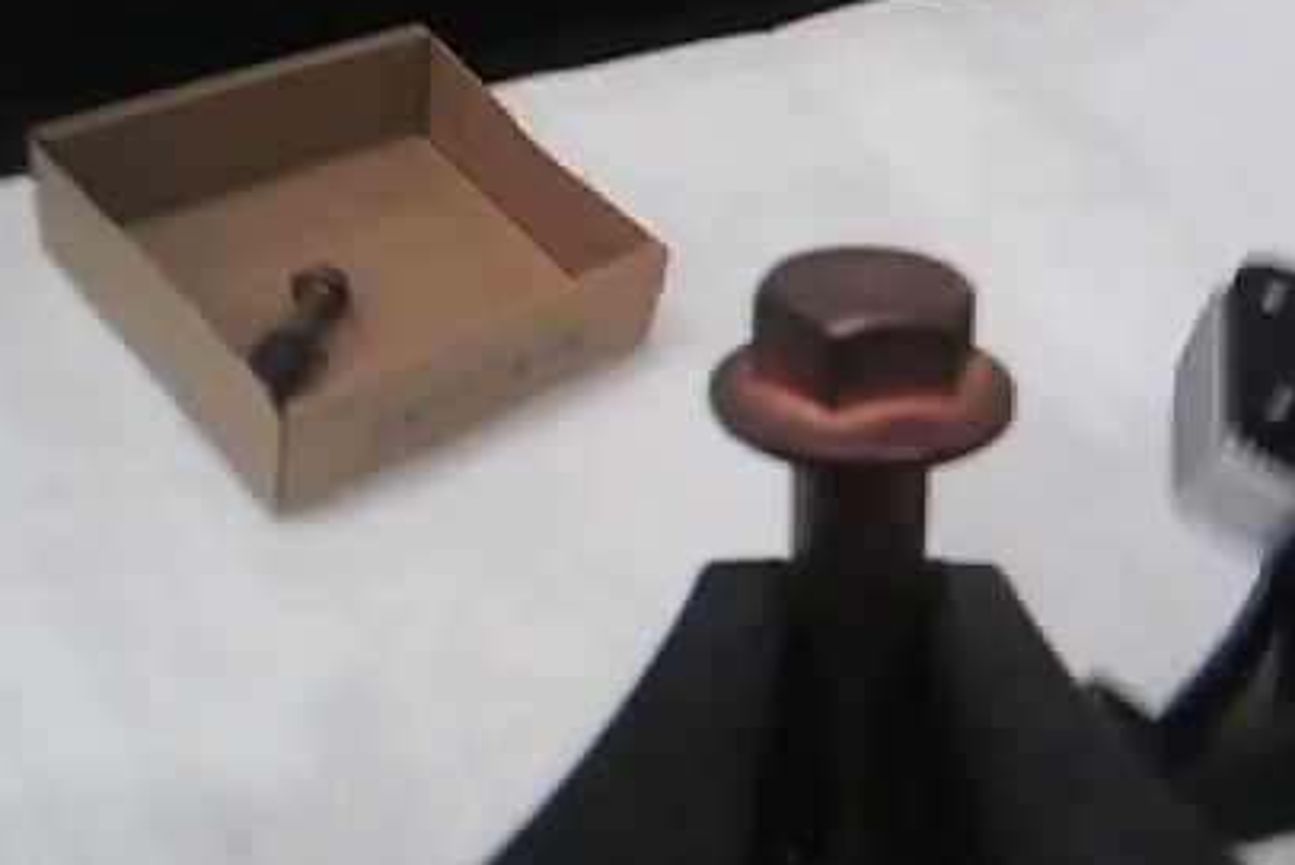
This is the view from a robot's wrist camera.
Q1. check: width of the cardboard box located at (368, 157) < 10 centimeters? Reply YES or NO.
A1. NO

